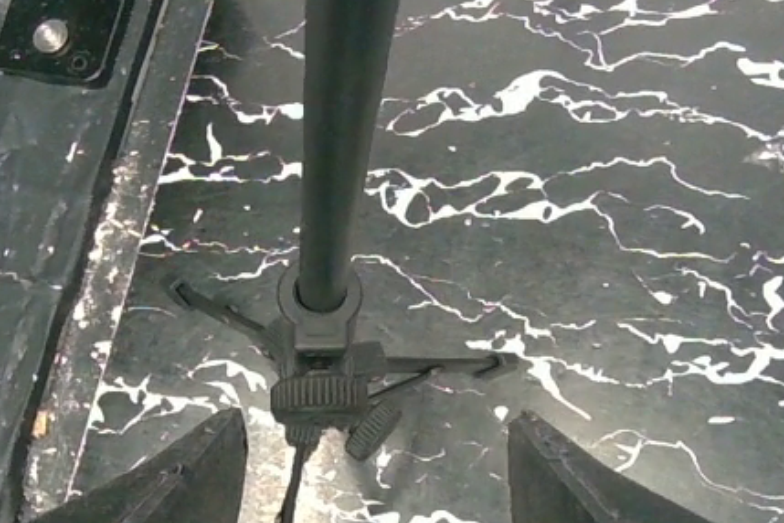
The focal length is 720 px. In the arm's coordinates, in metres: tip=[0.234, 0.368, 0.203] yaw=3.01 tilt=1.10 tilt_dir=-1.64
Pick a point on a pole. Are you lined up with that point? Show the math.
Pole: at (344, 108)
Spot straight below the gripper: (425, 470)
Gap right in the image ≈ 0.004 m
Gap up in the image ≈ 0.037 m
Image right, in the arm's axes = (cos(yaw), sin(yaw)) = (cos(3.01), sin(3.01)) = (-0.991, 0.131)
Image up, in the arm's axes = (-sin(yaw), cos(yaw)) = (-0.131, -0.991)
Move = gap right × image right + gap up × image up = 0.004 × (-0.991, 0.131) + 0.037 × (-0.131, -0.991) = (-0.009, -0.036) m
Target = tip + move = (0.234, 0.368) + (-0.009, -0.036) = (0.225, 0.332) m
Length of the move = √((-0.009)² + (-0.036)²) = 0.037 m
Lined up (within 0.02 m)? 0.037 ≥ 0.02, so no
